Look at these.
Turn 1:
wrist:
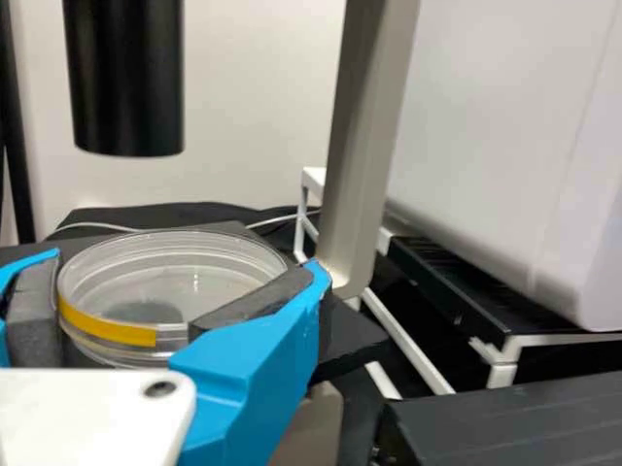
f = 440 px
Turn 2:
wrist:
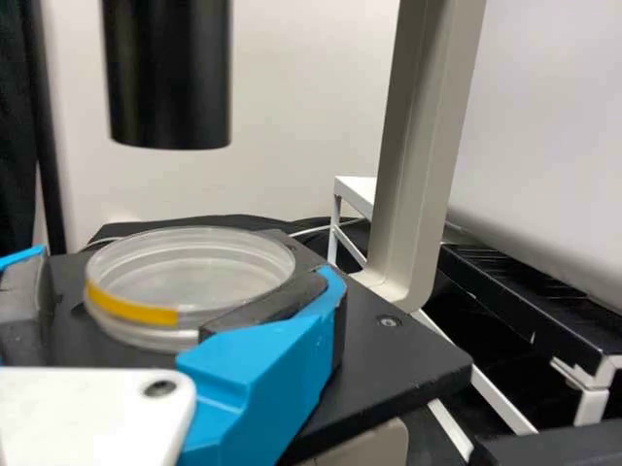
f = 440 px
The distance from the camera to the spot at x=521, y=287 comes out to 319 mm.
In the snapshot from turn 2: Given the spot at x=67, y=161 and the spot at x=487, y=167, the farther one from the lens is the spot at x=67, y=161.
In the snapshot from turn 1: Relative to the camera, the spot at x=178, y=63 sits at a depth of 167 mm.
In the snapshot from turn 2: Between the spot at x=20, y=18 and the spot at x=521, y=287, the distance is 705 mm.
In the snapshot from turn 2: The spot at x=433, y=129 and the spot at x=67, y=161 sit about 702 mm from each other.
